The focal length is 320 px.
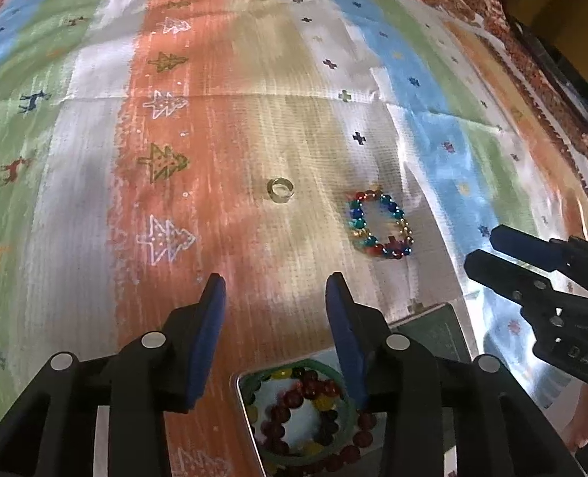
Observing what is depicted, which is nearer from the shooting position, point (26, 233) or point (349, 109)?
point (26, 233)

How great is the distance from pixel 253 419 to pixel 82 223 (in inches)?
7.09

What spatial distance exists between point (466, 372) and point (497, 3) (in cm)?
126.1

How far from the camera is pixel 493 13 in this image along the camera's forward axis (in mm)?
708

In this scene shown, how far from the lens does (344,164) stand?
29.0cm

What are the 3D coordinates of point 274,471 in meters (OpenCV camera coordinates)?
(-0.010, 0.154, 0.165)

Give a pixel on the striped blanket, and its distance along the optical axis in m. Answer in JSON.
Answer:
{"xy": [74, 186], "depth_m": 0.200}

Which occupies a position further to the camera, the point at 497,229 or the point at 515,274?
the point at 497,229

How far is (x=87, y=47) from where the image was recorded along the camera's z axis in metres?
0.247

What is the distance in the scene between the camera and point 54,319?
16.0 cm

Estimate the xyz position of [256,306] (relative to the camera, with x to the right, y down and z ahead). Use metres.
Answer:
(-0.025, 0.048, 0.217)

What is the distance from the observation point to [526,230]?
0.356 metres

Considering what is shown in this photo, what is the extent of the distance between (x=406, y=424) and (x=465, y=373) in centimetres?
2.9

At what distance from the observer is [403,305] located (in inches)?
9.88

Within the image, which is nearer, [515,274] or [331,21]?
[515,274]

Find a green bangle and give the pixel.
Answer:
[323, 450]

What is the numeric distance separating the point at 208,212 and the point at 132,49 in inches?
8.59

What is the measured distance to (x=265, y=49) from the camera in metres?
0.322

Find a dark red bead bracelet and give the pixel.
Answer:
(311, 390)

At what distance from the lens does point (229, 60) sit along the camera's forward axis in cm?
30.0
